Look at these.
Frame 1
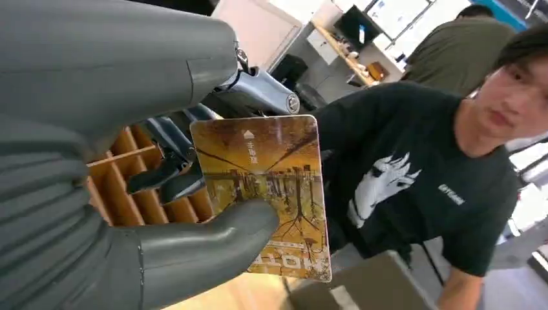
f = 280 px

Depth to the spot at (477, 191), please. roughly 54.6 cm
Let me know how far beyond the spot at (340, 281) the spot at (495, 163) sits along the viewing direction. roughly 23.3 cm
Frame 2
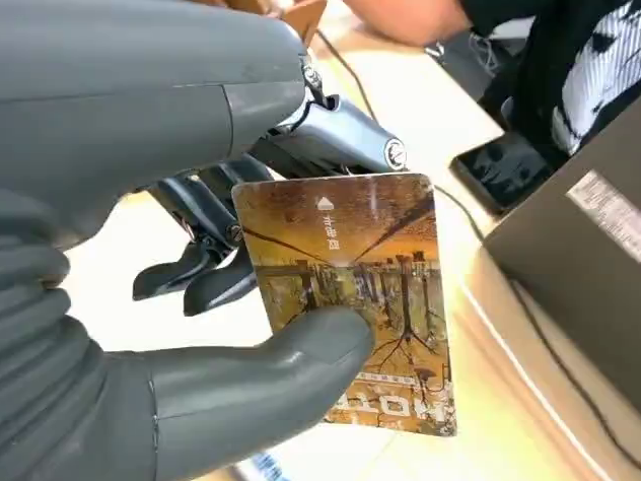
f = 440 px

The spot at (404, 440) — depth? roughly 26.7 cm
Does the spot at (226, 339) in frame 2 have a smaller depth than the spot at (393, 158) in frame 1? yes
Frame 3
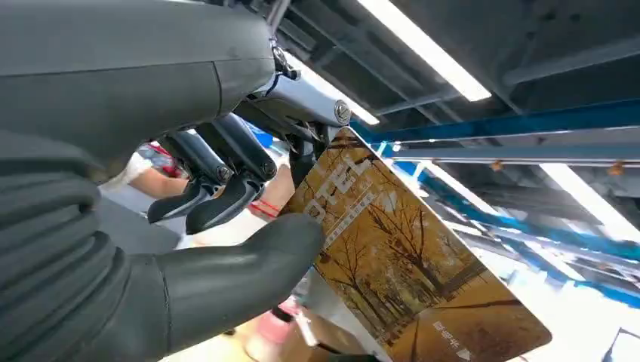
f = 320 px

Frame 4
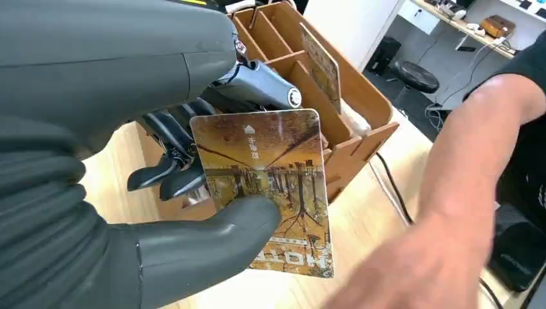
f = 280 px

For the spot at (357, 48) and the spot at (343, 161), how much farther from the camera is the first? roughly 34.9 cm
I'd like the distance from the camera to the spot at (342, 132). roughly 22.1 cm
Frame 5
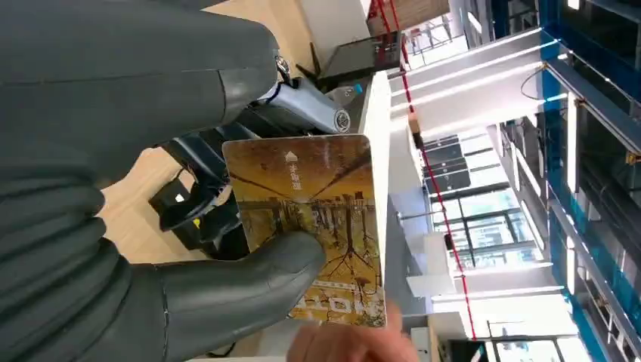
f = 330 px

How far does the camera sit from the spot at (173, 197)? roughly 51.1 cm
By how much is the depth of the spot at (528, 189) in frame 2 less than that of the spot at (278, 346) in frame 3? 45.9 cm
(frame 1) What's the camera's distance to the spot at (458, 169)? roughly 54.8 cm
